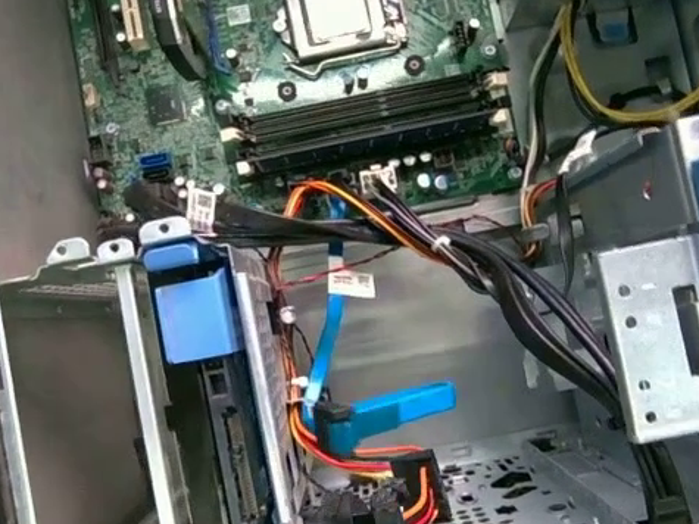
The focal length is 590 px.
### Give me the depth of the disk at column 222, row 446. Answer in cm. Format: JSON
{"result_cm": 19.1}

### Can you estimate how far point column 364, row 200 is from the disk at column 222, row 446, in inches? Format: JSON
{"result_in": 5.5}

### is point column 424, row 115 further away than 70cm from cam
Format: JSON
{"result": false}

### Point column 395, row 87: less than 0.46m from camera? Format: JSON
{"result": true}

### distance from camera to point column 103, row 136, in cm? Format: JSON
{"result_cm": 33.1}

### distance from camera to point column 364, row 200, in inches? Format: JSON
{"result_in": 11.2}

